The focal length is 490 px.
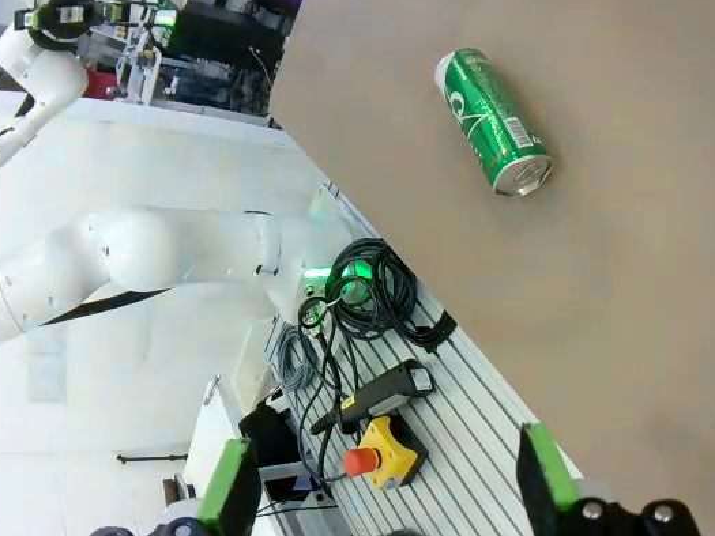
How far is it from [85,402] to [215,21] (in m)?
2.189

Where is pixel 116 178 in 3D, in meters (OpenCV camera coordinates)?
(-0.787, -0.297, 1.466)

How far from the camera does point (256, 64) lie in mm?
2860

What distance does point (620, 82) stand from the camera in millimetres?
318

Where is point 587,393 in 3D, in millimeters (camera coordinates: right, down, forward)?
(175, 94, 337)

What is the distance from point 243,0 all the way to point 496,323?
381.2cm

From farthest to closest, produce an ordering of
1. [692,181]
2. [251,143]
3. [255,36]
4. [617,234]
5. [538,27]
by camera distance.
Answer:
[255,36] → [251,143] → [538,27] → [617,234] → [692,181]

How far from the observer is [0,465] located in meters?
1.516

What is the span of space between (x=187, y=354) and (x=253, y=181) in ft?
2.720

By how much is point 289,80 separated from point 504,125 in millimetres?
489

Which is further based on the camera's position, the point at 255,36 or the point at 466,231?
the point at 255,36

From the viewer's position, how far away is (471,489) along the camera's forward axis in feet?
1.875

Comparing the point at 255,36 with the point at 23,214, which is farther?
the point at 255,36

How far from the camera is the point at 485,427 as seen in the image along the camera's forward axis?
56.4 centimetres

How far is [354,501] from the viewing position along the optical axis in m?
0.765

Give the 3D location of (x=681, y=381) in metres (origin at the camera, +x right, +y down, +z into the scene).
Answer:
(0.219, 0.075, 0.276)

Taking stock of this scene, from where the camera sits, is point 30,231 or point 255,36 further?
point 255,36

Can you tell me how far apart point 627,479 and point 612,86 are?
29.4cm

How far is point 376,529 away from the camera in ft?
2.334

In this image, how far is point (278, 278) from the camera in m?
0.737

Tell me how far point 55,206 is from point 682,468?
1678 millimetres

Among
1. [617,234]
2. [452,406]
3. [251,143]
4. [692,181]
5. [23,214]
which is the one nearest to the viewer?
[692,181]

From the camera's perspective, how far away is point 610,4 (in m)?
0.318
